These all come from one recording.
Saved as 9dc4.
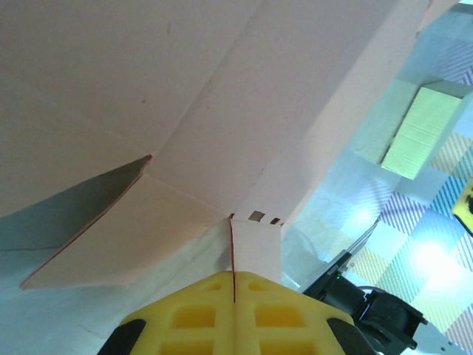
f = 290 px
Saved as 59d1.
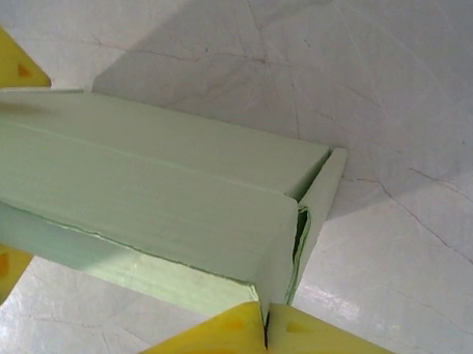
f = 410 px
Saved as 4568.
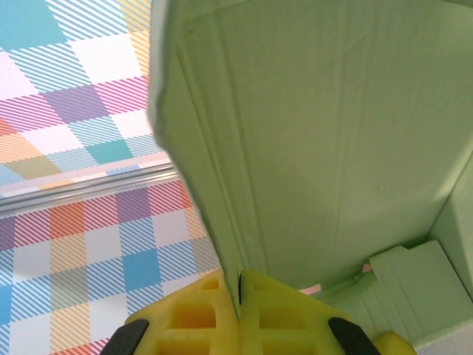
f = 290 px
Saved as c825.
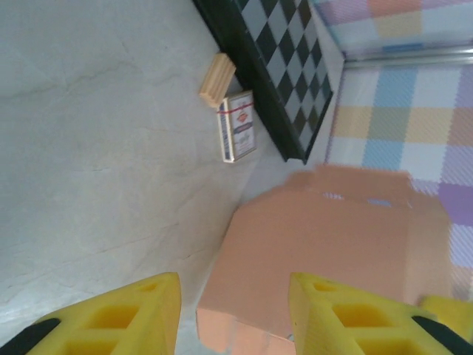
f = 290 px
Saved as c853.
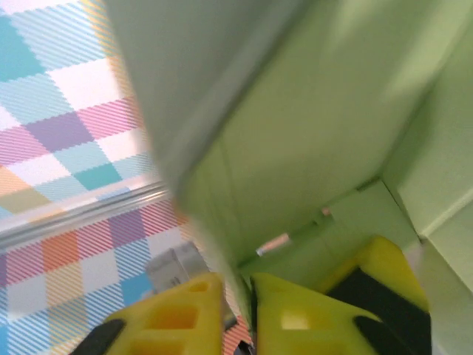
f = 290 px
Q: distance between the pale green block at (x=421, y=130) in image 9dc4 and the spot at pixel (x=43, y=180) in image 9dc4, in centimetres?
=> ~37.0 centimetres
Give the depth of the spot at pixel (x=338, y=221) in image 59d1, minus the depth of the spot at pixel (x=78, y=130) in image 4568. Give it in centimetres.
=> -39.4 centimetres
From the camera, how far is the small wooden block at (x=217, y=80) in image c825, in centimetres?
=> ~35.2 centimetres
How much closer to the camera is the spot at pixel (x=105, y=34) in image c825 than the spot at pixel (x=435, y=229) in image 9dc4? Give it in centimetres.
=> 43.2 centimetres
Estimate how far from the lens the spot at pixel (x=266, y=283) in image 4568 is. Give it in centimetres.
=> ~8.1 centimetres
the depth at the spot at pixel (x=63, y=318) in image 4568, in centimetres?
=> ~67.0 centimetres
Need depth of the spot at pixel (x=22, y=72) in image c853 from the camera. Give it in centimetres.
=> ~41.6 centimetres
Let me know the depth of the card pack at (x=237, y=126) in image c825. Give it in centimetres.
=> ~39.3 centimetres
